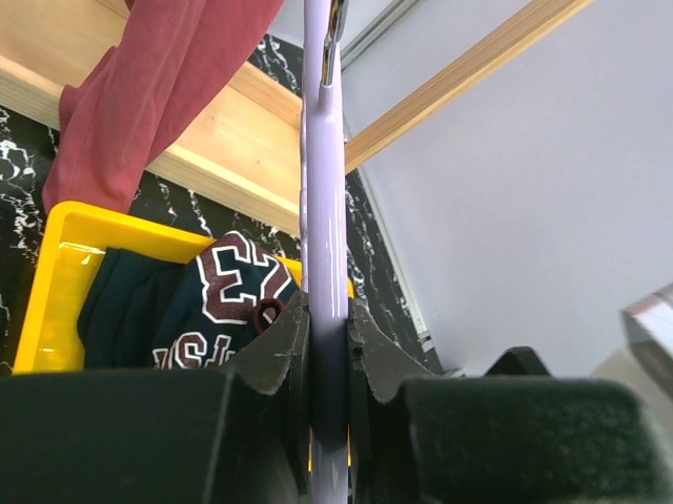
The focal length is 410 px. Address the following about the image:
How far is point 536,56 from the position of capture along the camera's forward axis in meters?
0.687

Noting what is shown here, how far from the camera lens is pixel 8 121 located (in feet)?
1.357

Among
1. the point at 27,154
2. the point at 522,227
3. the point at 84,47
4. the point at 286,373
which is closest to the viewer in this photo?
the point at 286,373

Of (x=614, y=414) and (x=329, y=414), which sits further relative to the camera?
(x=329, y=414)

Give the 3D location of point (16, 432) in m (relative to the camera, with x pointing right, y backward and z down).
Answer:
(-0.025, -0.032, 0.014)

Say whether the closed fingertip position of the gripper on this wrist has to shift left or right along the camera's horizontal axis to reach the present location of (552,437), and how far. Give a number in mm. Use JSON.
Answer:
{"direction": "right", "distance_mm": 19}

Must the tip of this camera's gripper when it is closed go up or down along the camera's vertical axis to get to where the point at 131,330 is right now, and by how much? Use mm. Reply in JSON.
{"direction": "down", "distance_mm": 54}

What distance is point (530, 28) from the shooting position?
44.6 cm

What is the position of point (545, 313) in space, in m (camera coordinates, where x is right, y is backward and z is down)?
(0.362, -0.712, 0.101)

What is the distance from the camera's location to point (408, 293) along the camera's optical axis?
2.649ft

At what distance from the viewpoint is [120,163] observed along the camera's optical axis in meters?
0.408

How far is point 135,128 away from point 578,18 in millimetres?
680

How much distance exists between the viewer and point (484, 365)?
0.791 metres

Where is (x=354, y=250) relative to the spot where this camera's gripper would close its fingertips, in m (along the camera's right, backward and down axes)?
(0.032, -0.583, -0.029)

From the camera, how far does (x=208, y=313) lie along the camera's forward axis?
0.378m

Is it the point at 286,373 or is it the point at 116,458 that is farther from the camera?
the point at 286,373

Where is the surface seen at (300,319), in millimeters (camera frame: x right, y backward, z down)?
(-11, -120, 19)

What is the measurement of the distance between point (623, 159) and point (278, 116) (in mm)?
553

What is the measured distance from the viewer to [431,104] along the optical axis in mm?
532

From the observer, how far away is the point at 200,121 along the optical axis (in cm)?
58.4

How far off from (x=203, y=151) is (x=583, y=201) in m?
0.594

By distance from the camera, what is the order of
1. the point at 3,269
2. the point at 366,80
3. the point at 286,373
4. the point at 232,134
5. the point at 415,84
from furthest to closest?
1. the point at 366,80
2. the point at 415,84
3. the point at 232,134
4. the point at 3,269
5. the point at 286,373

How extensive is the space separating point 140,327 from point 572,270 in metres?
0.649

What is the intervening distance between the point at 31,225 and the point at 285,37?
628 mm

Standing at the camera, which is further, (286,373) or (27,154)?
(27,154)

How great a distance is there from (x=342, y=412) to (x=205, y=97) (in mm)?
416

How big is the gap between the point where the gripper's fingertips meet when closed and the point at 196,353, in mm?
248
